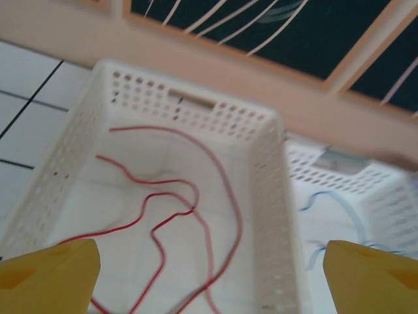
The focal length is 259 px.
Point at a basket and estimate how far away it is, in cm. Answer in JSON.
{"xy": [274, 197], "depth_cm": 31.6}
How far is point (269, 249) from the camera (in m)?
0.296
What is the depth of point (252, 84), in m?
0.422
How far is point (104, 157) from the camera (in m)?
0.333
